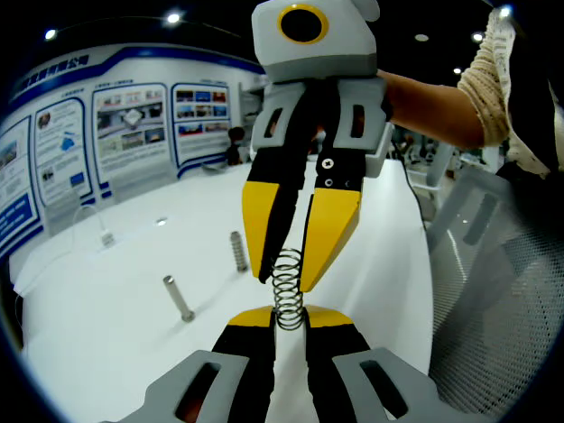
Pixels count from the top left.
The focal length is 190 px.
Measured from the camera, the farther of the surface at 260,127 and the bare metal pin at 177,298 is the bare metal pin at 177,298.
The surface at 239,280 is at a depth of 23.4 cm.
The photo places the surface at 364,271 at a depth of 23.0 cm.
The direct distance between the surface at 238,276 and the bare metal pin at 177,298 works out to 9.8 cm.
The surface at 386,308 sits 16.5 cm from the camera.
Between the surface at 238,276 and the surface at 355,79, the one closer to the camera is the surface at 355,79.
